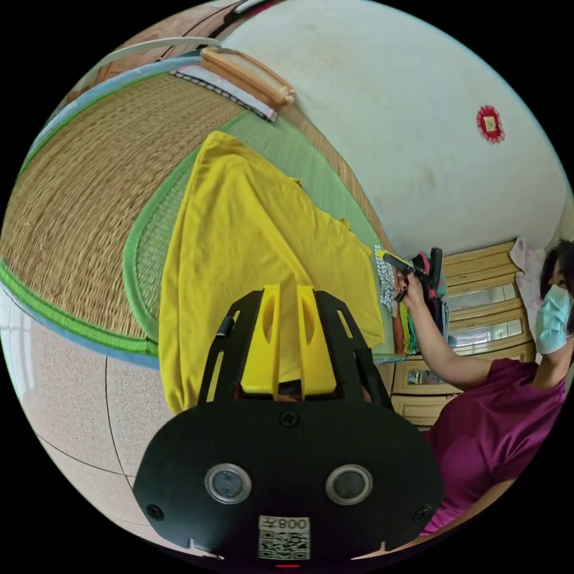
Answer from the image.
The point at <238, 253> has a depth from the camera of 0.226 meters.
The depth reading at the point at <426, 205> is 1.006 meters.
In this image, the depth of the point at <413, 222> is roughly 1.224 meters.
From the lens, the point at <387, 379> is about 1.592 meters away.
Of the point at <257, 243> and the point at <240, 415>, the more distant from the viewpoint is the point at <257, 243>.
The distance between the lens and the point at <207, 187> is 0.206 meters.
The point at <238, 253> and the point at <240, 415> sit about 0.211 meters from each other.
